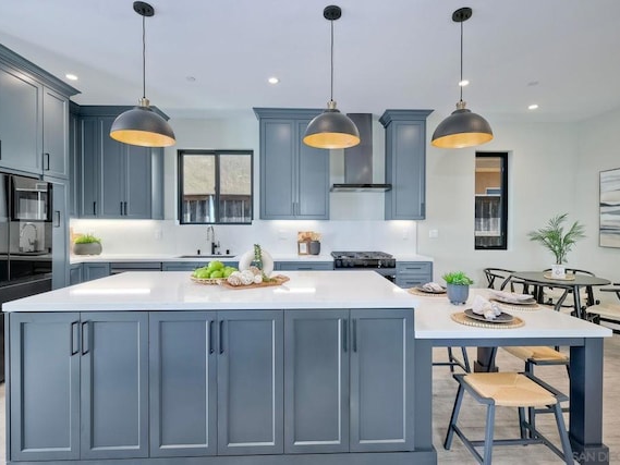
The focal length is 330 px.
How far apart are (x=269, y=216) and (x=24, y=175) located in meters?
2.40

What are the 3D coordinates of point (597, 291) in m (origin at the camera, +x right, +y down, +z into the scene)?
(3.87, 0.79, 4.35)

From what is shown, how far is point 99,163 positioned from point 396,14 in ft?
12.3

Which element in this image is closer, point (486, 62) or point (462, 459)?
point (462, 459)

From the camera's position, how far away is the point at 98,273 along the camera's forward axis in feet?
12.8

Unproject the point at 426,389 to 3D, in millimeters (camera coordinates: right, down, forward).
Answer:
(615, 826, 1722)

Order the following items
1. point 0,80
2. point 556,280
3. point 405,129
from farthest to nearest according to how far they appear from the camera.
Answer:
point 405,129 → point 556,280 → point 0,80

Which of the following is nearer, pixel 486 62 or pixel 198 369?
pixel 198 369

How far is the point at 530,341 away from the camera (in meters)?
1.66

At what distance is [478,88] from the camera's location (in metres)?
3.52

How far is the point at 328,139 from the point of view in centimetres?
250

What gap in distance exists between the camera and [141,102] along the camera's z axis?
84.2 inches

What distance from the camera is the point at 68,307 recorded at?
1630 mm

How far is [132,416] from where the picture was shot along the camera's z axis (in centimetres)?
168

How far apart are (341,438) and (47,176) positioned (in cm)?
353

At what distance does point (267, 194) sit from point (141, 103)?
2.17 metres

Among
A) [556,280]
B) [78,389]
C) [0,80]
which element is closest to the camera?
[78,389]

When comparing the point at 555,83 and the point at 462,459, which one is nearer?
the point at 462,459

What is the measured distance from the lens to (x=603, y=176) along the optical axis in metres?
4.16

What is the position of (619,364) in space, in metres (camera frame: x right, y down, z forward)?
(2.97, 1.26, 3.10)

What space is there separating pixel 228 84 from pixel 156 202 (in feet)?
5.96

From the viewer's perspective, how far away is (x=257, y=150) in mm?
4577

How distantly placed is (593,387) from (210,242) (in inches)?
161
